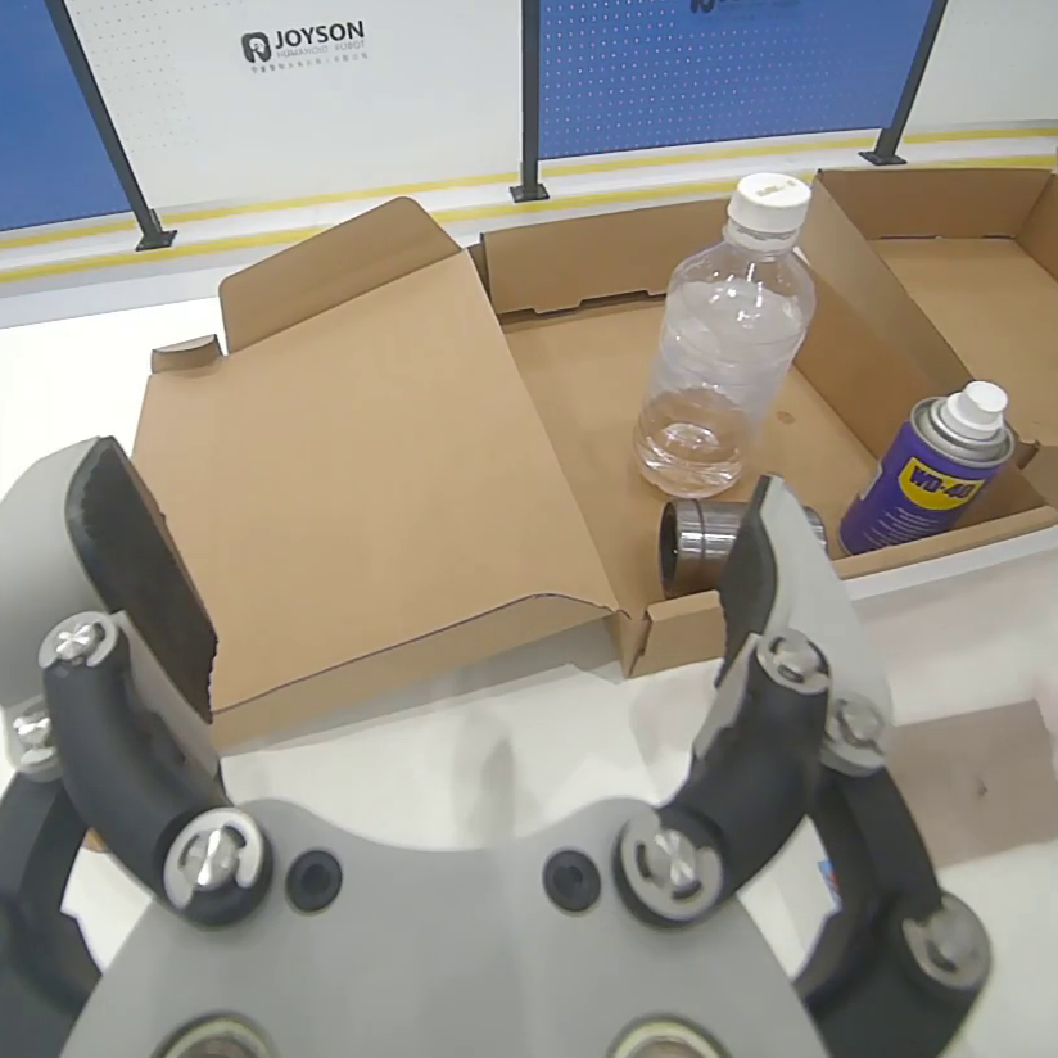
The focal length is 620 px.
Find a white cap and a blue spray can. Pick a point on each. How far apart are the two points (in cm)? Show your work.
White cap: pixel (771, 206), depth ~ 24.4 cm
Blue spray can: pixel (953, 441), depth ~ 26.4 cm
Offset across the image ~ 13.3 cm
Depth offset = 26.4 - 24.4 = 2.0 cm
Total distance = sqrt(offset across the image**2 + depth offset**2) = sqrt(13.3**2 + 2.0**2) = 13.4 cm
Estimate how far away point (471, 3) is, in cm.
189.3
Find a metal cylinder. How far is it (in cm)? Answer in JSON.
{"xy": [696, 530], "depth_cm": 29.8}
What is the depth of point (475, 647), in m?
0.273
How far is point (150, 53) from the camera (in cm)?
190.5
